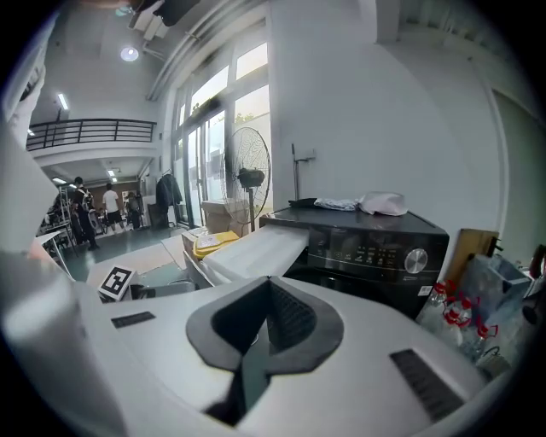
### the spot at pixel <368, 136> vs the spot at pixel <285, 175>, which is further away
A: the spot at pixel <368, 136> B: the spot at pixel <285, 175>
B

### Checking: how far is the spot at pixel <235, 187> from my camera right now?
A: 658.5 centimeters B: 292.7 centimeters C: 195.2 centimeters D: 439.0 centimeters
C

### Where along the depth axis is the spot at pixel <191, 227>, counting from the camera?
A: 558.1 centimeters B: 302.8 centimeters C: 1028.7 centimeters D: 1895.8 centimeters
B

